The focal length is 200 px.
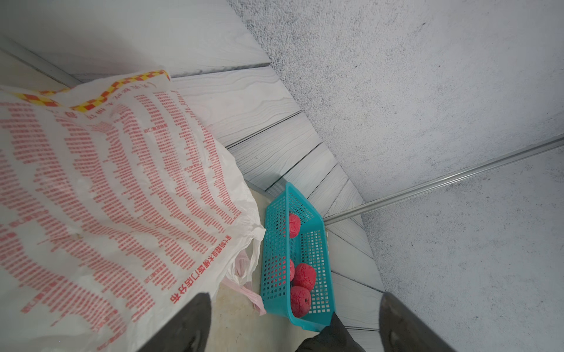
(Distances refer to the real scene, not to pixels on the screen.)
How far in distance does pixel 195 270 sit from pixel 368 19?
425 mm

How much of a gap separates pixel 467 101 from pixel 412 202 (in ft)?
1.407

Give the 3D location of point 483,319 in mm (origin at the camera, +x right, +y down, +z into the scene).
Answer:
(625, 405, 626)

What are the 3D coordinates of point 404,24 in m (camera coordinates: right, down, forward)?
(0.200, -0.256, 0.338)

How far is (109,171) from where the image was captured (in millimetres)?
176

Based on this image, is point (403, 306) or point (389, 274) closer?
point (403, 306)

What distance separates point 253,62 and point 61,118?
25.6cm

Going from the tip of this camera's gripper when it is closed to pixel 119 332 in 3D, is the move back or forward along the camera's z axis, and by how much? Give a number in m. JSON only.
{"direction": "forward", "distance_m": 0.051}

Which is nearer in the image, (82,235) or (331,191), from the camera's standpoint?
(82,235)

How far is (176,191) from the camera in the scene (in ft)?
0.749

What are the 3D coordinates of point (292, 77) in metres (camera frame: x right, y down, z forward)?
(0.011, -0.192, 0.379)

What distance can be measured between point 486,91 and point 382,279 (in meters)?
0.655

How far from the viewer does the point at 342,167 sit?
0.667 m

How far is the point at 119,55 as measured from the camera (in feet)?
0.904

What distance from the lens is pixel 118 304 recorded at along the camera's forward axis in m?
0.151

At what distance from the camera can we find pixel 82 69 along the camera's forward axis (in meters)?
0.277

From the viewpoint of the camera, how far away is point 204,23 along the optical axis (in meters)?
0.270

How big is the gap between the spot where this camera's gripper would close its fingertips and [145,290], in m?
0.145

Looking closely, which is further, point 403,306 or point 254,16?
point 254,16

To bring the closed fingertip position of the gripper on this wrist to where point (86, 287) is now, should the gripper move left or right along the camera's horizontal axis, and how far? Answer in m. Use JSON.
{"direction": "left", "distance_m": 0.143}

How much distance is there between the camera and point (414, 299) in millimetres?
725

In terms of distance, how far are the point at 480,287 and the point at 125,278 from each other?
0.948 meters

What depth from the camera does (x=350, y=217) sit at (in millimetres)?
908

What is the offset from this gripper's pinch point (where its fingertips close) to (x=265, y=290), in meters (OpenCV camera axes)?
(-0.049, 0.180, 0.359)

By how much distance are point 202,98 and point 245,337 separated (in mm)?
446

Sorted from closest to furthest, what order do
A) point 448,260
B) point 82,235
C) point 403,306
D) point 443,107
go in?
point 403,306, point 82,235, point 443,107, point 448,260

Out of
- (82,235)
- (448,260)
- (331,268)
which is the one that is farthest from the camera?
(331,268)
